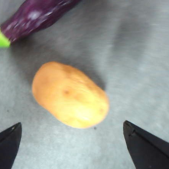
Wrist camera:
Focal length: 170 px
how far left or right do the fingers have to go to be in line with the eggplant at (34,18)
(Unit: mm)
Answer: left 39 millimetres
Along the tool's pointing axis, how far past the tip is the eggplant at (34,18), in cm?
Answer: 7.5 centimetres
